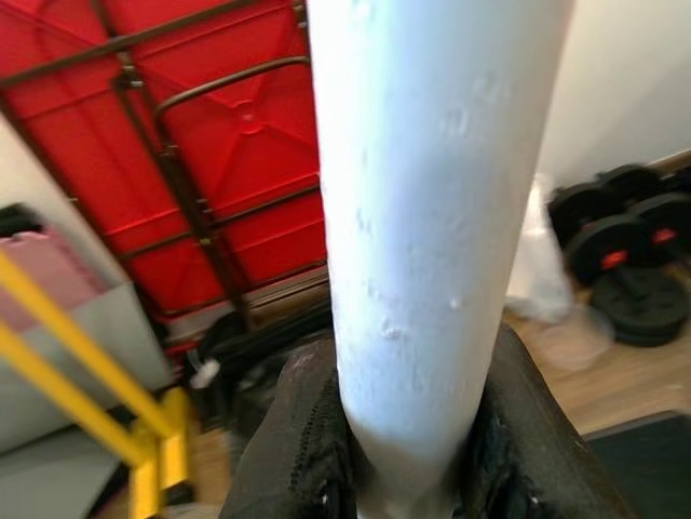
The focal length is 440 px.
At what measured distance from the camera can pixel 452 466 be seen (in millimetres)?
71

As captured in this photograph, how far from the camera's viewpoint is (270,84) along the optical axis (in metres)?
0.867

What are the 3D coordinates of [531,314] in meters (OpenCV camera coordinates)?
(0.448, 0.146, 1.030)

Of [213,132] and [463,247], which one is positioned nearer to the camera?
[463,247]

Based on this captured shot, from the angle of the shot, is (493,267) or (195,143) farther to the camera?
(195,143)

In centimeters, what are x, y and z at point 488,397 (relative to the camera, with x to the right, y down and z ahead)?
(2.2, 2.2, 6.6)

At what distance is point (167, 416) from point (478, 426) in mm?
1126

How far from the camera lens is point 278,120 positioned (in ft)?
2.965

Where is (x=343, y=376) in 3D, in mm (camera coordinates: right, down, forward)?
(0, 18, 65)

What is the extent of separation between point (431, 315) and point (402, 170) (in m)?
0.024

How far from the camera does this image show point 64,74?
0.806 meters

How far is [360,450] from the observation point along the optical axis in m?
0.070

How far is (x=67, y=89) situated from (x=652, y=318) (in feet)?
4.121

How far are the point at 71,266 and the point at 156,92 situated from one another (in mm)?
463

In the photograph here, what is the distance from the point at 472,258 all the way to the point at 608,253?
110.4 centimetres

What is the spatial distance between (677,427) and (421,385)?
1.026m

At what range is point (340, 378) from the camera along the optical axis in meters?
0.067

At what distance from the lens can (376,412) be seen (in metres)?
0.064

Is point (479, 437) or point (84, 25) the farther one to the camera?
point (84, 25)

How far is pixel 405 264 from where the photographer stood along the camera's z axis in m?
0.070

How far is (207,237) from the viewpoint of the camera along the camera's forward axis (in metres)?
0.979
